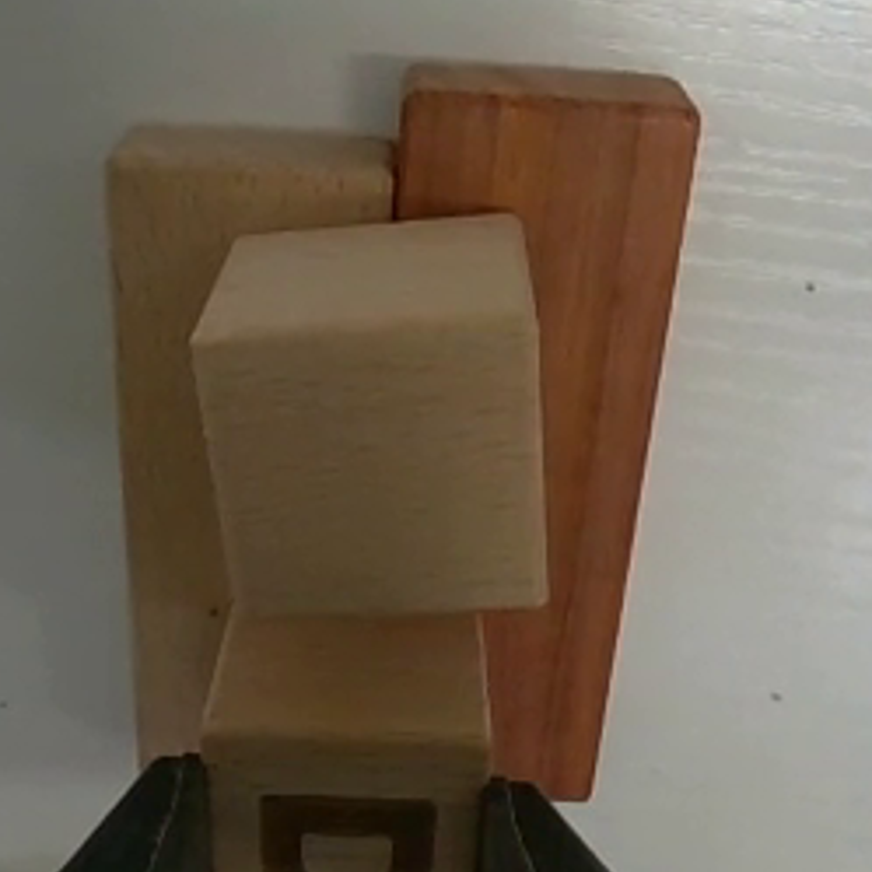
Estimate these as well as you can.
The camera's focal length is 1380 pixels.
Is the tan cube at (362, 355) more than 60 millimeters in width?
(A) No
(B) Yes
=> A
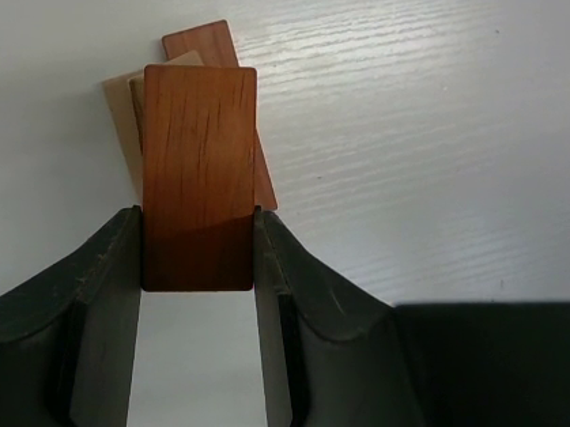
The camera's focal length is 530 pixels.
Is the smooth reddish-brown rectangular wood block at (199, 108) more than 60 millimeters in width?
(A) Yes
(B) No
=> B
